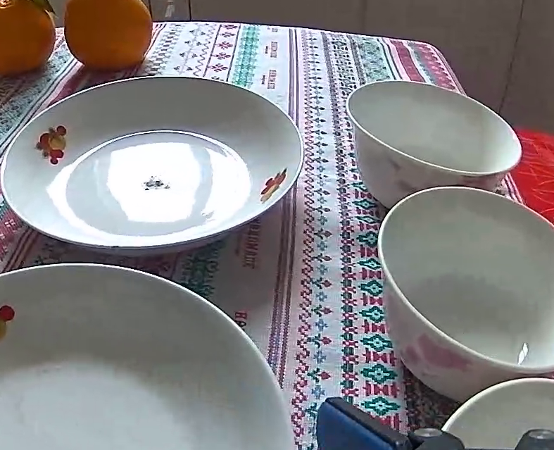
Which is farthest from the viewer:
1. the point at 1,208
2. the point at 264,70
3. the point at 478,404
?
the point at 264,70

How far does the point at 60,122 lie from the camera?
0.339m

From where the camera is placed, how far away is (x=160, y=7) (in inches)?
42.17

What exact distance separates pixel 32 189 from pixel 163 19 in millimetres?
908

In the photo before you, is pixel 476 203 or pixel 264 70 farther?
pixel 264 70

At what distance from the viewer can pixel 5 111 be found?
0.401 metres

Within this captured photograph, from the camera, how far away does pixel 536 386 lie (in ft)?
0.557

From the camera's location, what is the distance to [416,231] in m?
0.250

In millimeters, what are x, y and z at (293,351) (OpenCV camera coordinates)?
(9, 58, 240)

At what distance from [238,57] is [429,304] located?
0.330 m

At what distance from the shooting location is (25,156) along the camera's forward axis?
0.306 meters

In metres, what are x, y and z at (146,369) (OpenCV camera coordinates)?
(-0.055, 0.061, 0.212)

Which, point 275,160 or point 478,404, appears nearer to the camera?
point 478,404

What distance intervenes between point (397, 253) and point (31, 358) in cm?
17.5

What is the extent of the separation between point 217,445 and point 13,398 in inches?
3.74

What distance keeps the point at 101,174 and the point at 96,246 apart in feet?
0.343

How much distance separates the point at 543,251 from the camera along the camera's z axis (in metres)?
0.243

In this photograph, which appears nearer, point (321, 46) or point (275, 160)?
point (275, 160)

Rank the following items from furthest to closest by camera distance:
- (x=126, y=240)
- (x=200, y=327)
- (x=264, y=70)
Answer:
(x=264, y=70) → (x=126, y=240) → (x=200, y=327)

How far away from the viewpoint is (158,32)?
1.770ft

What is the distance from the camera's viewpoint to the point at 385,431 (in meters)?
0.105

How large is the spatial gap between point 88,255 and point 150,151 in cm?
10.2

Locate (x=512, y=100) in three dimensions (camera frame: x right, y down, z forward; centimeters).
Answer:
(59.5, -31.0, 118.4)
